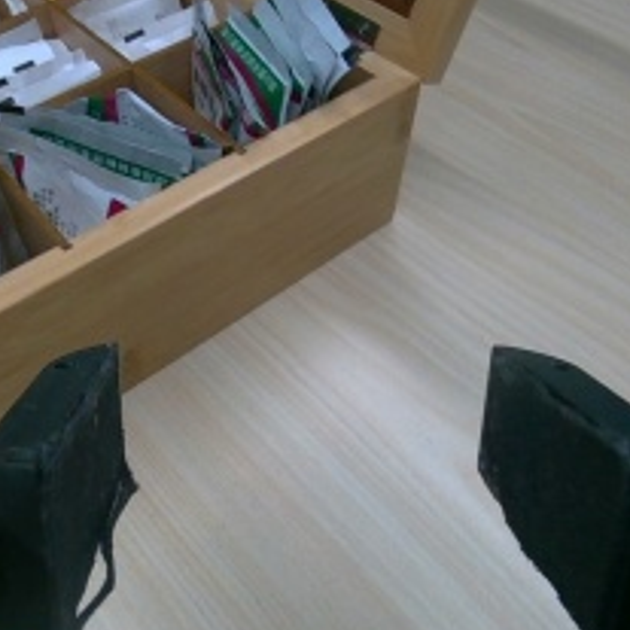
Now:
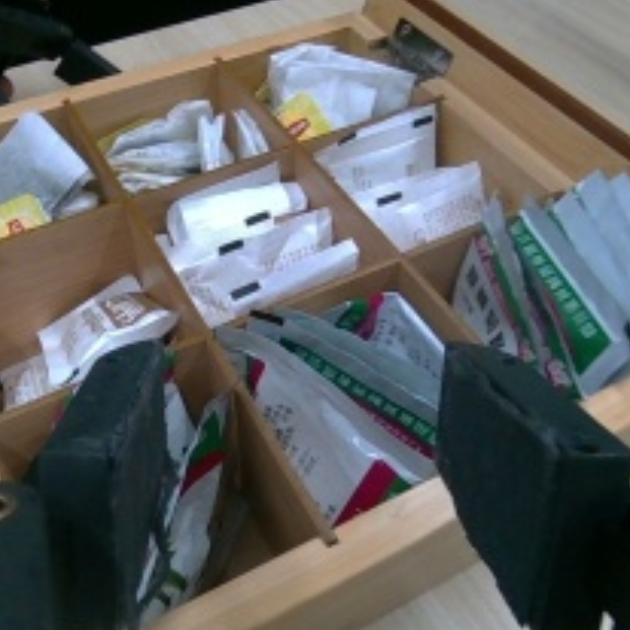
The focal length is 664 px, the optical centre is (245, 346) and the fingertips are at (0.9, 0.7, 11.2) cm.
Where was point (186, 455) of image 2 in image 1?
out of view
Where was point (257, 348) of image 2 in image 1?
[14, 143]
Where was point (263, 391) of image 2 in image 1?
[28, 180]
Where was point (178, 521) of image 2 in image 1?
out of view
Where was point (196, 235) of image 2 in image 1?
out of view
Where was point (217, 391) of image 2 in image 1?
out of view
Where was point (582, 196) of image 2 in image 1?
out of view
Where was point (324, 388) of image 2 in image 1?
[68, 159]
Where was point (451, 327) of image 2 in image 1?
[185, 115]
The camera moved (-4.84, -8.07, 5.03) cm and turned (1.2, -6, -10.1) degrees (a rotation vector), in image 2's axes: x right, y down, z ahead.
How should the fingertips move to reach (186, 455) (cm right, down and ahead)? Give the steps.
Match in image 1: out of view, so can't triangulate
Depth by eye ≈ 17.3 cm
Right of the camera = (x - centre x) · depth / focal length = (186 - 245) · 17.3 / 664 = -1.5 cm
Down from the camera = (y - centre y) · depth / focal length = (455 - 346) · 17.3 / 664 = 2.8 cm
Offset = (right, down, depth) - fingertips = (-1.5, 2.8, 17.3) - (0.9, 0.7, 11.2) = (-2.4, 2.1, 6.1) cm
Between the fingers? no
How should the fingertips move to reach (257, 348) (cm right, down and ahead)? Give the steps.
Match in image 1: (14, 143)
Lens distortion: small
With the camera's turn undone = (14, 143) rotated by (-1.2, 6, 10.1) degrees = (127, 133)
Shift in y = 133 - 348 = -215 px
Pixels from centre = 133 - 346 = -213 px
Depth = (focal length · move down - pixels from centre · move ahead) / shift = (664 · (-8.07) - (-213) · 5.03) / (-215) = (-5358.48 - (-1071.39)) / (-215) = -4287.09 / (-215) = 19.9 cm
Right of the camera = (x - centre x) · depth / focal length = (257 - 245) · 19.9 / 664 = 0.4 cm
Down from the camera = (y - centre y) · depth / focal length = (348 - 346) · 19.9 / 664 = 0.1 cm
Offset = (right, down, depth) - fingertips = (0.4, 0.1, 19.9) - (0.9, 0.7, 11.2) = (-0.5, -0.6, 8.7) cm
Between the fingers? no
